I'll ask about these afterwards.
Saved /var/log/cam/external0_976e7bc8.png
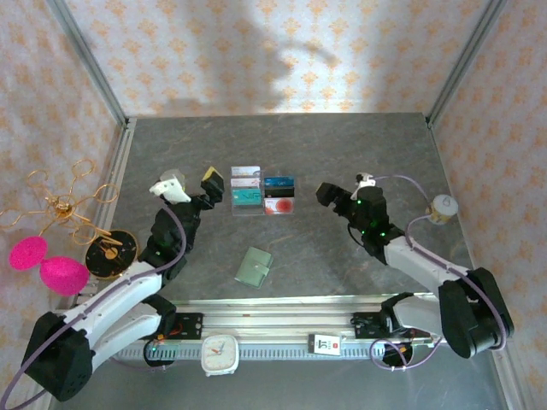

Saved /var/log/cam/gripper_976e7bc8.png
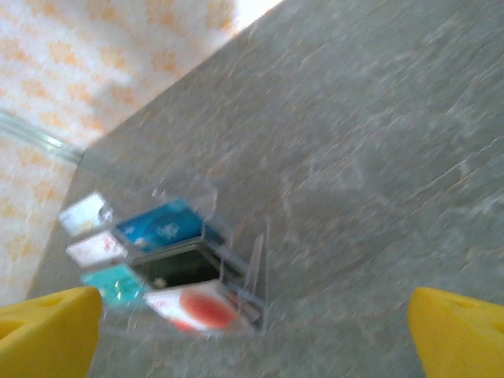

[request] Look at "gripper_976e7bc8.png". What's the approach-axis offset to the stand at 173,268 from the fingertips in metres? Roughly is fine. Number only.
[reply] 0.12
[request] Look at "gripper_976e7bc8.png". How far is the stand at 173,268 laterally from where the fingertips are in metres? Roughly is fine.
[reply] left by 0.06
